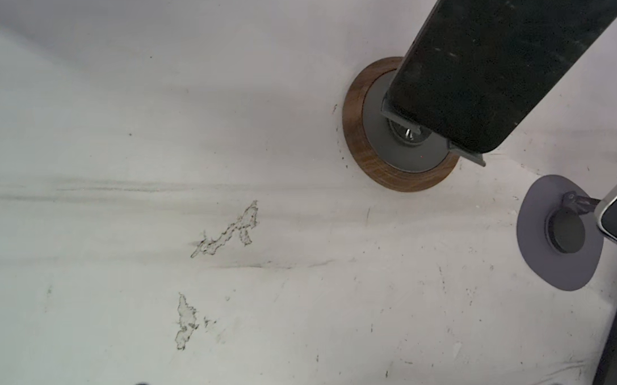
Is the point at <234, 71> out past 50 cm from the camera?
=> no
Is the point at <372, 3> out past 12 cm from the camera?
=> yes
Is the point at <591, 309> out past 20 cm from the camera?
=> yes
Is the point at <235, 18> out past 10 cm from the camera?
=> yes
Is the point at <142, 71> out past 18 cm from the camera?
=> yes
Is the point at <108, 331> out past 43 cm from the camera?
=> no
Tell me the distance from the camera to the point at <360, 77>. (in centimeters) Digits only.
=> 26.8
